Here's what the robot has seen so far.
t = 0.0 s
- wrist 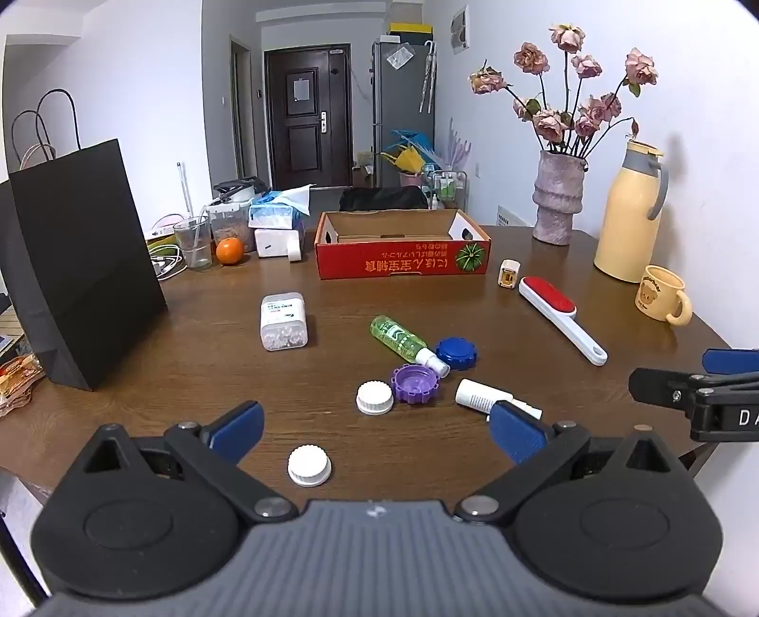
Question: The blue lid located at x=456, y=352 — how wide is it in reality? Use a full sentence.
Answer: The real-world width of the blue lid located at x=456, y=352 is close to 54 mm.

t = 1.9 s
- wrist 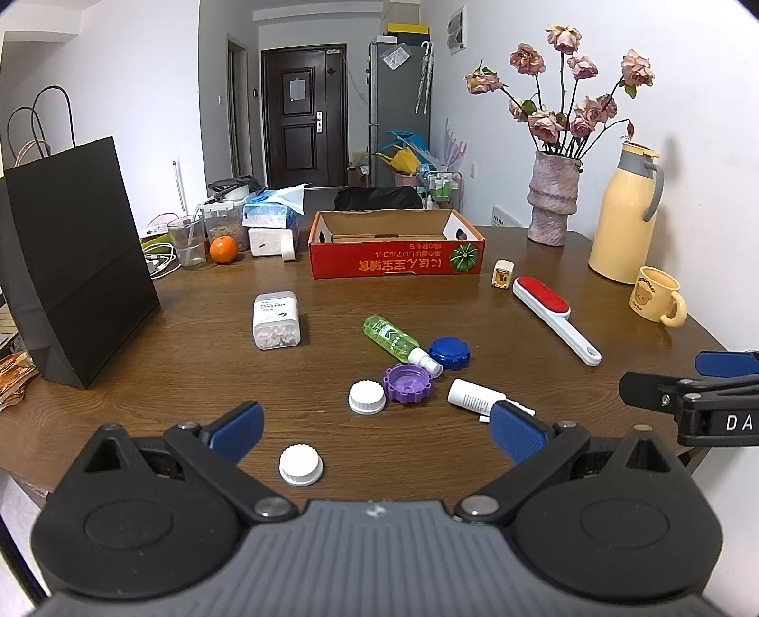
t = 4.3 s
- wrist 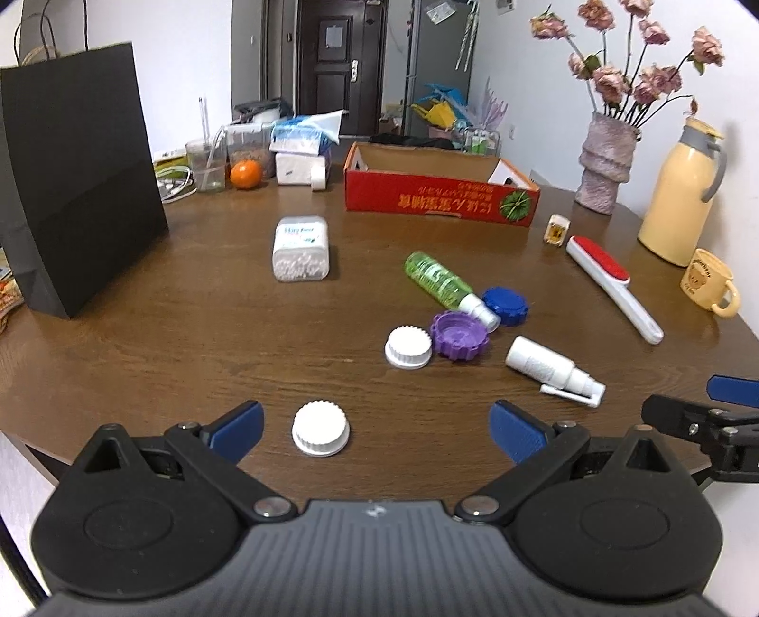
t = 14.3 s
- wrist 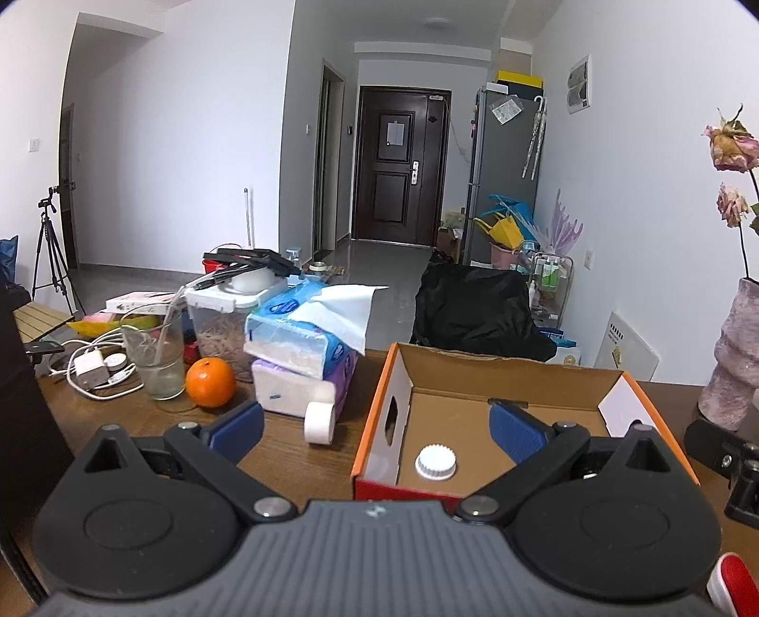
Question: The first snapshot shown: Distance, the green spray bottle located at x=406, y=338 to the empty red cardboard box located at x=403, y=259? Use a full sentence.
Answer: The estimated distance from the empty red cardboard box located at x=403, y=259 to the green spray bottle located at x=406, y=338 is 240 mm.

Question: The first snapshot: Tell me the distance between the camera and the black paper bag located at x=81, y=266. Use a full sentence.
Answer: Looking through the camera, the black paper bag located at x=81, y=266 is about 368 mm away.

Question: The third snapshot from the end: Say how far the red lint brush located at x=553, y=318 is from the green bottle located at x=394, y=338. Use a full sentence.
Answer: The estimated distance from the green bottle located at x=394, y=338 to the red lint brush located at x=553, y=318 is 259 mm.

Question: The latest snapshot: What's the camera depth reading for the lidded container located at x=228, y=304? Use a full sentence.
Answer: The distance from the camera to the lidded container located at x=228, y=304 is 397 mm.

